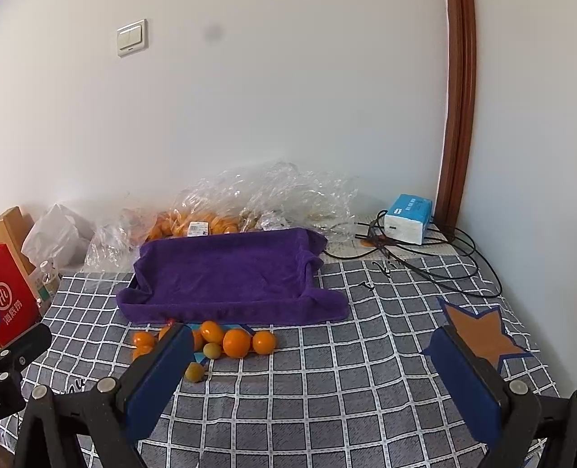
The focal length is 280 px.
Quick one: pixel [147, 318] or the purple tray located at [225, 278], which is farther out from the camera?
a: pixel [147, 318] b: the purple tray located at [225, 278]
b
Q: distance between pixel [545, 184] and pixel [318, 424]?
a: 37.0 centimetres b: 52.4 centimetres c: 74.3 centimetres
b
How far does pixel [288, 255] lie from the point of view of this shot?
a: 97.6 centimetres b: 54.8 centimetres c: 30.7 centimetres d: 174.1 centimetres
b
